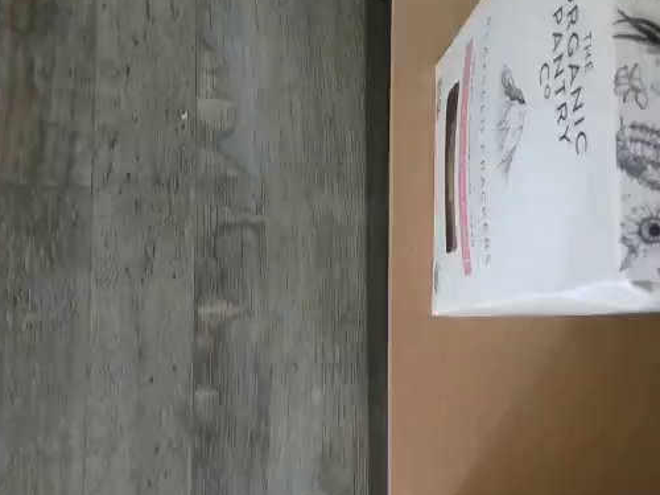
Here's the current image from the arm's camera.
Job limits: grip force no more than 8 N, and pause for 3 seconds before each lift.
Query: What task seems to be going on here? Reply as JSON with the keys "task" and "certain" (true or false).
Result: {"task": "possibly approaching or handling a box of crackers", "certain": false}
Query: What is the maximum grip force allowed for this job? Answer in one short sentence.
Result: The grip force must not exceed 8 N.
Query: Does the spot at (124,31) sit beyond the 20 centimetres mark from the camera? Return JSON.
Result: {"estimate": true}
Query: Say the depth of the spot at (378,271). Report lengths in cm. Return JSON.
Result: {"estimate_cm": 43.1}
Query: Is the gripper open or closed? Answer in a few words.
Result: Can't tell, no gripper visible
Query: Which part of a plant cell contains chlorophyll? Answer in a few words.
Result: The chloroplasts
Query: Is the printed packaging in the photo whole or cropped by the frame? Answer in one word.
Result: Cropped
